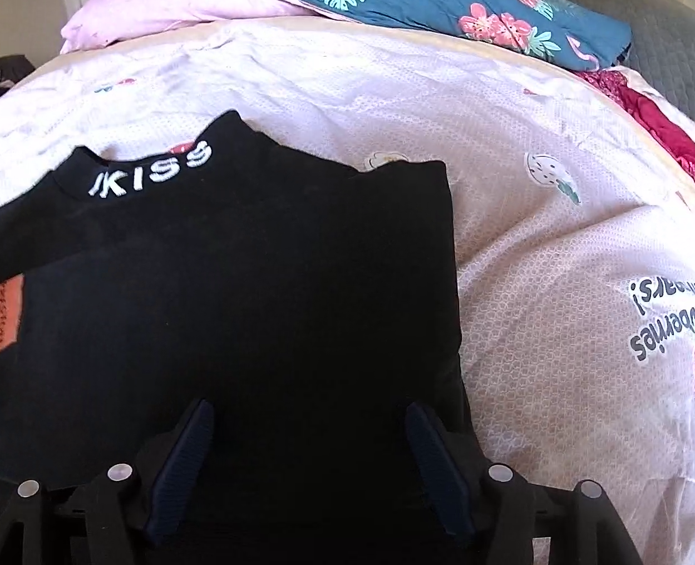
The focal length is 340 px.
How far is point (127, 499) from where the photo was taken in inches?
2.10

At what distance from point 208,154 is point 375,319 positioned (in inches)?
5.88

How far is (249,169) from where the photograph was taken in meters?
0.19

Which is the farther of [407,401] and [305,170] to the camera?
[305,170]

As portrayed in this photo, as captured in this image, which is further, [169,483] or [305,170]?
[305,170]

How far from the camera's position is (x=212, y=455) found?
99 mm

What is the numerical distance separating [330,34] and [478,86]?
0.21 meters

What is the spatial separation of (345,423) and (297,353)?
32 millimetres

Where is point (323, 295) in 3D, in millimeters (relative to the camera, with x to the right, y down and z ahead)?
(-10, 5, 140)

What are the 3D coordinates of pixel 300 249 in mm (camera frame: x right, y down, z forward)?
(-21, -15, 153)

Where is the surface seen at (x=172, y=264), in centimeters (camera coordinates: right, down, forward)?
(-8.1, -1.0, 14.5)

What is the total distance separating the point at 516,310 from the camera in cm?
15.8

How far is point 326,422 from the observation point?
0.11 meters

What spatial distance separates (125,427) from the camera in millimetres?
99

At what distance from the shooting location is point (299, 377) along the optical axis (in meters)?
0.12

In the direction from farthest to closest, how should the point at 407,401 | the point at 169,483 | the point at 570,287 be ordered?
the point at 570,287
the point at 407,401
the point at 169,483

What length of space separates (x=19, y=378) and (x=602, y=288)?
327 millimetres

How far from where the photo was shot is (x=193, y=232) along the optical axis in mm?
157

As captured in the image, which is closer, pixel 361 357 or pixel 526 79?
pixel 361 357

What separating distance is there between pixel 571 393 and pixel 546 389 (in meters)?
0.02

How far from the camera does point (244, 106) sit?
264 mm

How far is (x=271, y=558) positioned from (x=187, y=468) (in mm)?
44

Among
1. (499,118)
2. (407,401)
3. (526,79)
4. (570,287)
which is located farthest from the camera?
(526,79)
